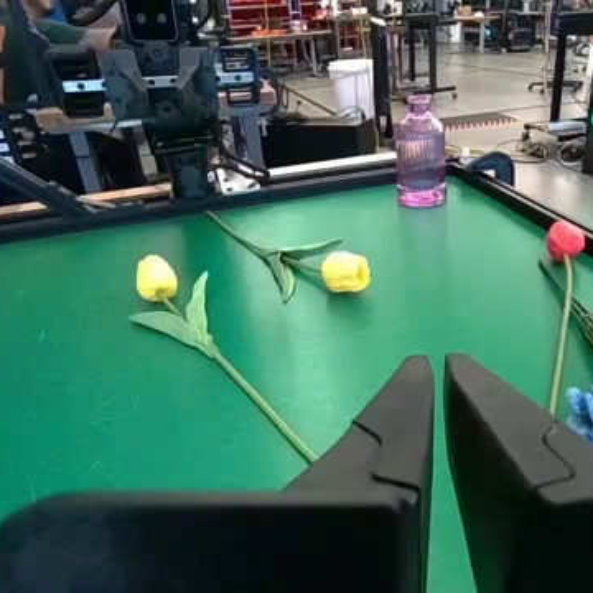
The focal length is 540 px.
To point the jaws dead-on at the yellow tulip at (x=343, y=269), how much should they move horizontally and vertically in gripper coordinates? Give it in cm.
left 4 cm / down 9 cm
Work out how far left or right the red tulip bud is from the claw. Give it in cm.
right 17 cm
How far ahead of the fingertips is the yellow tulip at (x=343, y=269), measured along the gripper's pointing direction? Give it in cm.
around 35 cm
